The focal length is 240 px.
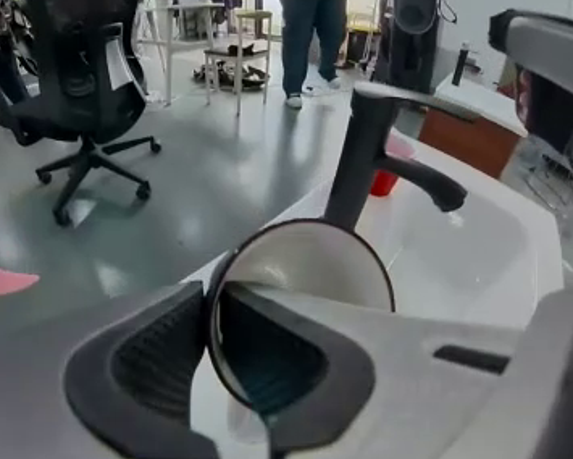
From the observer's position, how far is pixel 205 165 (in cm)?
111.1

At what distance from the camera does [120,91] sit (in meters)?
0.580

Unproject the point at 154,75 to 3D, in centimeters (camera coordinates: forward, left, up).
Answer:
(197.8, 136.4, 164.4)

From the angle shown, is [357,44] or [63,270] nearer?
[63,270]

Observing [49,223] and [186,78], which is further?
[186,78]

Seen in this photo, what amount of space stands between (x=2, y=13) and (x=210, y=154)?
2054 mm

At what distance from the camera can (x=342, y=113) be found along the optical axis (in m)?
1.757

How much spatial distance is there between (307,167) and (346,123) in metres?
0.674

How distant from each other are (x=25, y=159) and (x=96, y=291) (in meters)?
1.150

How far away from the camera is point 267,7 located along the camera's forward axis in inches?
140.71

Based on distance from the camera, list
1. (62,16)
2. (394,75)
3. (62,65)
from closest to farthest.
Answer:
(62,16)
(62,65)
(394,75)

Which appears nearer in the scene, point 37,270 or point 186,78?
point 37,270

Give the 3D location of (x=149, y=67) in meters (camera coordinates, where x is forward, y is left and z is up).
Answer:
(2.188, 1.605, 1.969)

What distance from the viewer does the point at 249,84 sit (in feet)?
6.186

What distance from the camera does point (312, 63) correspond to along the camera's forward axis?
285.4cm

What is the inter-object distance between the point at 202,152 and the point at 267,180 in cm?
39.4

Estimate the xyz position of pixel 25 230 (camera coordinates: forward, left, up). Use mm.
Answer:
(643, 1041, -80)

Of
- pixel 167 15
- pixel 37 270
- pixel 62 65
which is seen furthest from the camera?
pixel 167 15

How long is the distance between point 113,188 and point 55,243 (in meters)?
0.360

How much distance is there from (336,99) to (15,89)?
2.897 m

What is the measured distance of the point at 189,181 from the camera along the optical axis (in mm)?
1023

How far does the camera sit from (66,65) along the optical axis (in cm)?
39.3

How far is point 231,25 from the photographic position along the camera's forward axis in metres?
4.049
